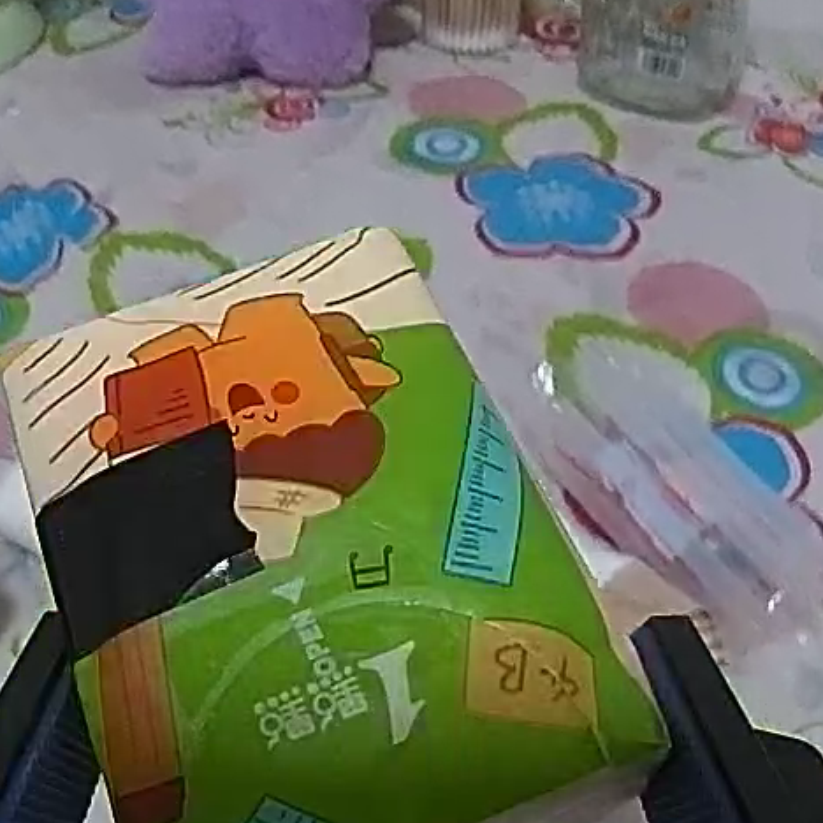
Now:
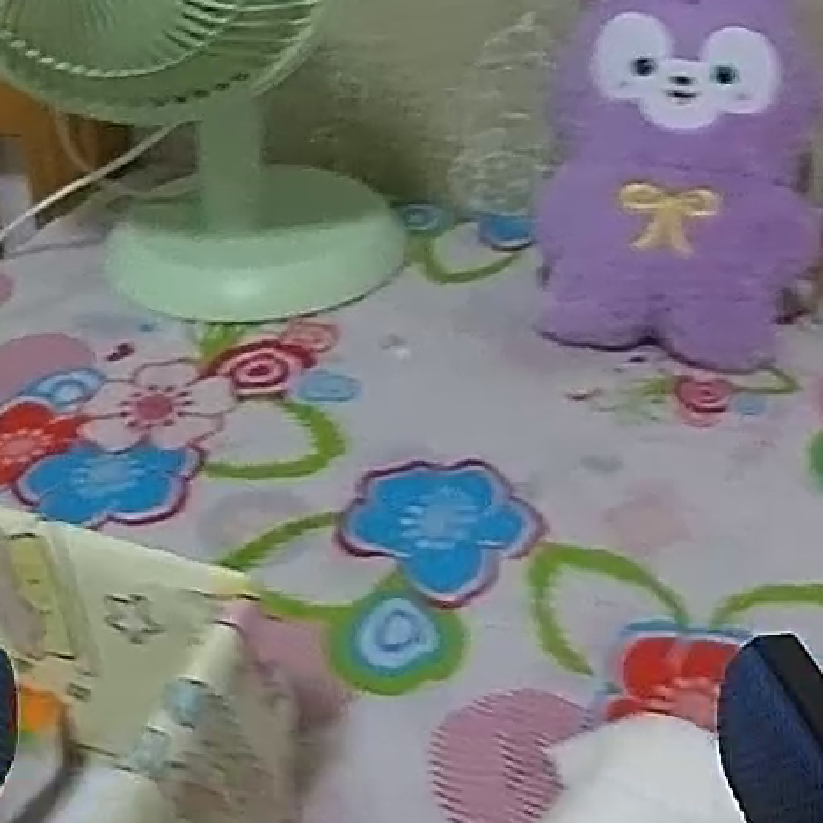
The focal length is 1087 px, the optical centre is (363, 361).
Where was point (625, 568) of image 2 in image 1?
[182, 243]
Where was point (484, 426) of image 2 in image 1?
[76, 154]
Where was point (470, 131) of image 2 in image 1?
out of view
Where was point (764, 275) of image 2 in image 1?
out of view
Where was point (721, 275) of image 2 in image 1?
out of view
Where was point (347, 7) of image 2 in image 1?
out of view
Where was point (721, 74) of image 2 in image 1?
out of view
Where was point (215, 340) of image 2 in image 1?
out of view
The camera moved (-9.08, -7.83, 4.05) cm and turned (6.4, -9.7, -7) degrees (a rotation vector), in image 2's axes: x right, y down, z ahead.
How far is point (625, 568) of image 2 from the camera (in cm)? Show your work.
In image 1: (182, 243)
Lens distortion: too large to triangulate
Depth by eye ~ 38.6 cm
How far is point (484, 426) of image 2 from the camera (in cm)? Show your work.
In image 1: (76, 154)
Lens distortion: too large to triangulate
Depth by eye ~ 46.5 cm
